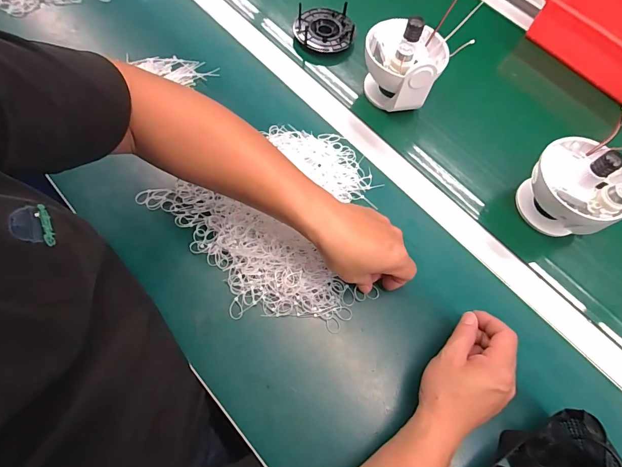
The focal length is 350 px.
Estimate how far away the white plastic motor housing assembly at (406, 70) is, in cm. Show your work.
Edge pixels: (403, 18), (403, 111)
Actual size ~ 13.6 cm
Size in the image = 111 - 18 = 93 px
Distance = focal length * actual size / size in the image = 350 * 13.6 / 93 = 51.2 cm
